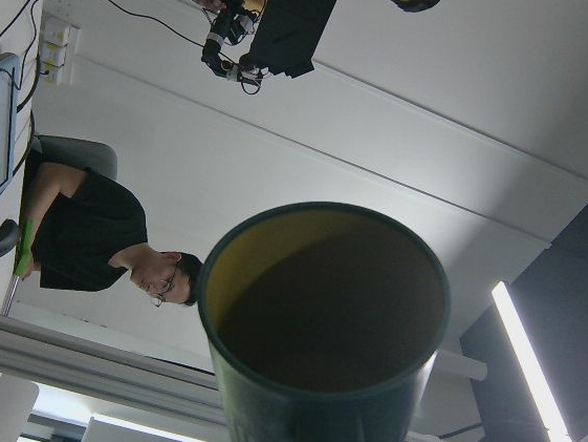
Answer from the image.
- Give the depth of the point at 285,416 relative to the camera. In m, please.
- About 0.12 metres.
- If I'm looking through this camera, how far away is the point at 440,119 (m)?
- 2.42 metres from the camera.
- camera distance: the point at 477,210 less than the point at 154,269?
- No
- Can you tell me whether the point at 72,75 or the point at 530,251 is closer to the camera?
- The point at 72,75 is closest.
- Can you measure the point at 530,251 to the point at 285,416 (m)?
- Just about 3.14 metres.
